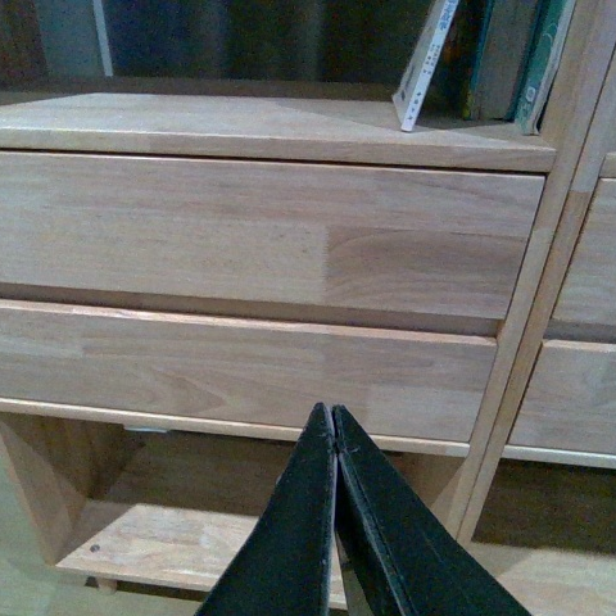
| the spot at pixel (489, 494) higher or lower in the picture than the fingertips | Lower. |
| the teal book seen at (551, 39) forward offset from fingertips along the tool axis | 36.2 centimetres. |
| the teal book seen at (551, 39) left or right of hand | Right. |
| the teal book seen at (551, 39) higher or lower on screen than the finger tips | Higher. |
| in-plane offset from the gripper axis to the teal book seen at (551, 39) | 19.8 centimetres right and 5.8 centimetres up. |
